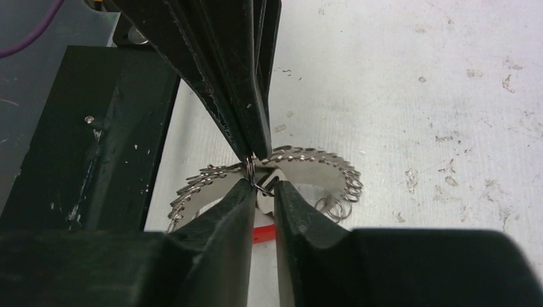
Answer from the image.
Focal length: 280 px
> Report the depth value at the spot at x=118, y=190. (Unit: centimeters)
Somewhere near 25.3 cm.
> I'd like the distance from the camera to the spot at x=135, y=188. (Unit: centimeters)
Roughly 25.3 cm from the viewpoint.
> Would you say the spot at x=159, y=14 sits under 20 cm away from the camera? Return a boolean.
True
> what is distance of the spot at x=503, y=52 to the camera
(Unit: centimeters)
Around 26.9 cm.
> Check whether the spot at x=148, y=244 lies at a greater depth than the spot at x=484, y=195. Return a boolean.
False
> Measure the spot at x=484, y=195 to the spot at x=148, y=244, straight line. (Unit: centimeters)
Roughly 27.7 cm in a straight line.
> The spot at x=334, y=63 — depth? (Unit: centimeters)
Roughly 27.9 cm from the viewpoint.
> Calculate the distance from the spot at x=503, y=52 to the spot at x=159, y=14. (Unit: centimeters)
Around 32.7 cm.
